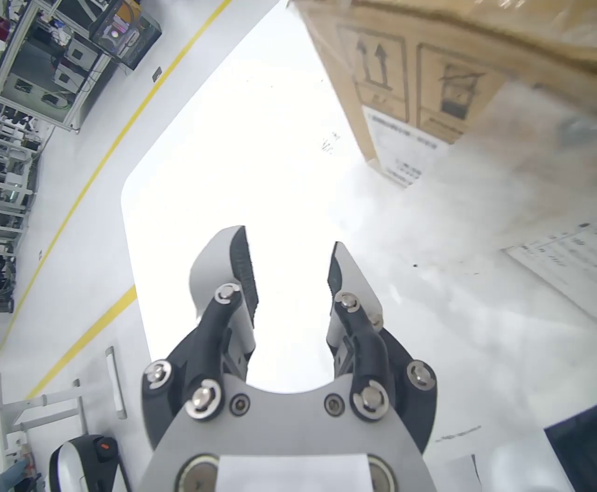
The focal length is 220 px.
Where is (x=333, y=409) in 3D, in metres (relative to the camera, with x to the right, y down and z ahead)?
(0.012, 0.046, 0.061)

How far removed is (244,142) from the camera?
0.317 meters

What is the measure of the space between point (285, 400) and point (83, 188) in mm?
2894

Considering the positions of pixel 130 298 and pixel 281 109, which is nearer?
pixel 281 109

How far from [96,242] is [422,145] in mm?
2342

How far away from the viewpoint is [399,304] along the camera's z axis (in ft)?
0.655

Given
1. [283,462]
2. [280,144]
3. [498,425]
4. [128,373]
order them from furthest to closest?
[128,373], [280,144], [498,425], [283,462]

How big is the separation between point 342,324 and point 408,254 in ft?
0.480

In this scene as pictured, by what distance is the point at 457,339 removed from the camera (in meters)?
0.175

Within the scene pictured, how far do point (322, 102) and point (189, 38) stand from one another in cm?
208.1

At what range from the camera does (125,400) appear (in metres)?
1.308

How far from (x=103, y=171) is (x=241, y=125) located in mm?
2285

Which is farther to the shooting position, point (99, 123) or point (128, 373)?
point (99, 123)

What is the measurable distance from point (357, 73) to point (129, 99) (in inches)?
102.37

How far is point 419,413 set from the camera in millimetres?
64

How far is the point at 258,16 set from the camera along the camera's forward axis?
49.43 inches

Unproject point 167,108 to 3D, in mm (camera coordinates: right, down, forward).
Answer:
(-888, -1006, 1546)

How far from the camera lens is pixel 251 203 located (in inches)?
11.68

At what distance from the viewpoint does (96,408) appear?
1456 mm

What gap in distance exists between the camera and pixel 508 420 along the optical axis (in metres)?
0.150

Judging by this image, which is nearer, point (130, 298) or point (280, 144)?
point (280, 144)

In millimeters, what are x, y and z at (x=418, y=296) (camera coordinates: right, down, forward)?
(113, 43, 193)

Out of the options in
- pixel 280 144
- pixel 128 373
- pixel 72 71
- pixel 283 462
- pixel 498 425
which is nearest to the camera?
pixel 283 462
